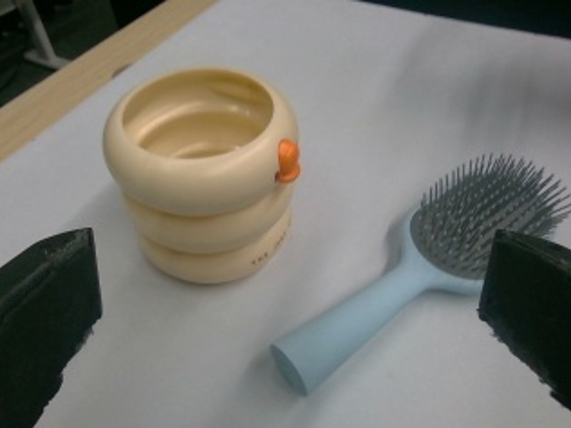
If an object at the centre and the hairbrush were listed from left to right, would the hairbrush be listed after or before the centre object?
After
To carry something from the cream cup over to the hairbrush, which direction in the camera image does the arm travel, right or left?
Right
